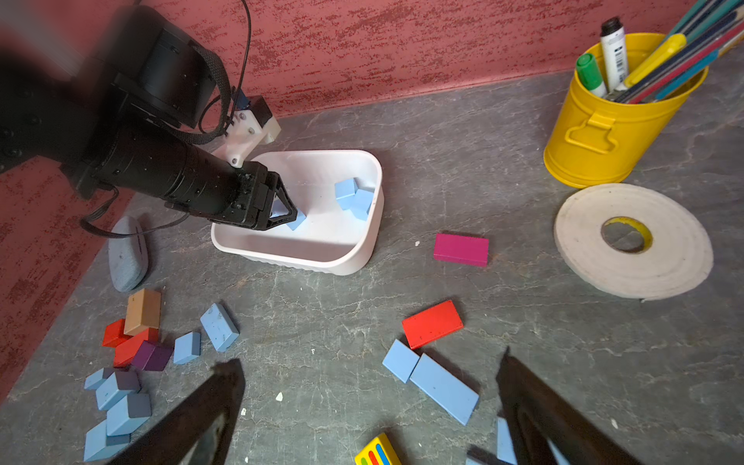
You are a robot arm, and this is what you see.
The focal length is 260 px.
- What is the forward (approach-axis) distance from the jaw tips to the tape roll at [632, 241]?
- In the pointing direction, the distance still to close between the jaws and the tape roll at [632, 241] is 18.1 cm.
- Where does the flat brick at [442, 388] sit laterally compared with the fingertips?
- The TCP must translate sideways to align with the flat brick at [442, 388], by 7.2 cm to the right.
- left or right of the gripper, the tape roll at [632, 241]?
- To line up with the tape roll at [632, 241], the gripper must shift right.
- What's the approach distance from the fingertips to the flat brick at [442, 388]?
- In the gripper's forward direction, the gap from the tips to the flat brick at [442, 388] measures 10.0 cm.
